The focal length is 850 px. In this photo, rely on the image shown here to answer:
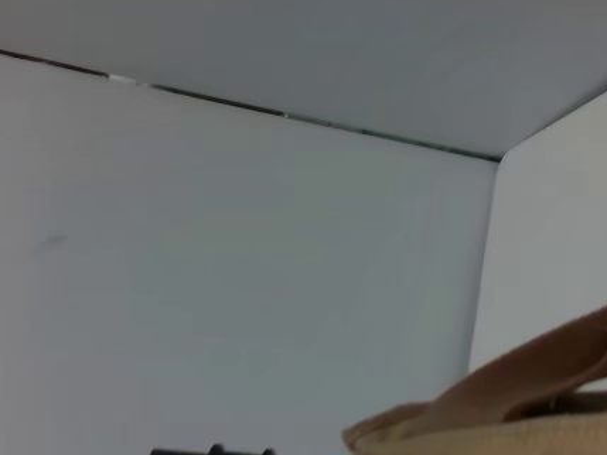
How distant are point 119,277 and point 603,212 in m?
0.437

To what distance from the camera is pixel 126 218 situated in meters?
0.823

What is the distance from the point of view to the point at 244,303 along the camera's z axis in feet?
2.735

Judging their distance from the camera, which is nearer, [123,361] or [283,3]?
[283,3]

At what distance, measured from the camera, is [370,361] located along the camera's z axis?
2.791 feet

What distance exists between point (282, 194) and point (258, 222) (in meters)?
0.038

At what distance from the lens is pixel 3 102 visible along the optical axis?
0.815 metres

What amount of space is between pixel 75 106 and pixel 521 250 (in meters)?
0.444

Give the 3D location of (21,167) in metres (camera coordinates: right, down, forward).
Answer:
(-0.264, -0.056, 0.811)

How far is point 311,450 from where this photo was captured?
828 mm

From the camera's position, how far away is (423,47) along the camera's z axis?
0.684m

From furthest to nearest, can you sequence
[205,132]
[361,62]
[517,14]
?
[205,132]
[361,62]
[517,14]

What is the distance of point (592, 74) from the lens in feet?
2.253

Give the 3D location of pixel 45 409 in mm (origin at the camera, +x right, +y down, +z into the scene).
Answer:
(-237, 168, 786)

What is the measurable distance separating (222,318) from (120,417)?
5.21 inches

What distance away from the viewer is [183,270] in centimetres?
82.6

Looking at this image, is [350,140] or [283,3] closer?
[283,3]

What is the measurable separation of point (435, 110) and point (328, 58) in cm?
12.8

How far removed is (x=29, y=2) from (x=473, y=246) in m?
0.482

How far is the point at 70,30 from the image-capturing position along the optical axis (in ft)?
2.482

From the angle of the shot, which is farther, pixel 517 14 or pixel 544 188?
pixel 544 188

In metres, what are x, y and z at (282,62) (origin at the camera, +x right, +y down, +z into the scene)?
(-0.018, -0.143, 0.752)

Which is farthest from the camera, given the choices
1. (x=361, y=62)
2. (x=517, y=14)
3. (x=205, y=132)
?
(x=205, y=132)
